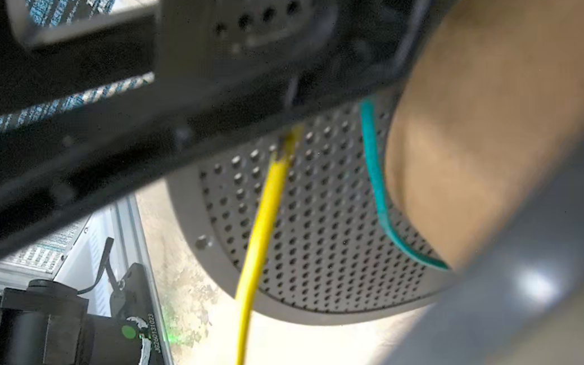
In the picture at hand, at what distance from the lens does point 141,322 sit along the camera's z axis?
0.363m

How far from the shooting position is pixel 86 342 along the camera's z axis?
0.298 metres

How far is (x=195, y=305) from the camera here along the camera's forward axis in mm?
336

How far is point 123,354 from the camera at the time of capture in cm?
32.4

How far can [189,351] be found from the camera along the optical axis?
31.9cm

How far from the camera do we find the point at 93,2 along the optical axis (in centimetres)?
45.9

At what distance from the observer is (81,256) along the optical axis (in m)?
0.556

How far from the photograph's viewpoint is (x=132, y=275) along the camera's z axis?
415 mm

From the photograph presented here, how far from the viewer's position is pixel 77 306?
0.298 metres
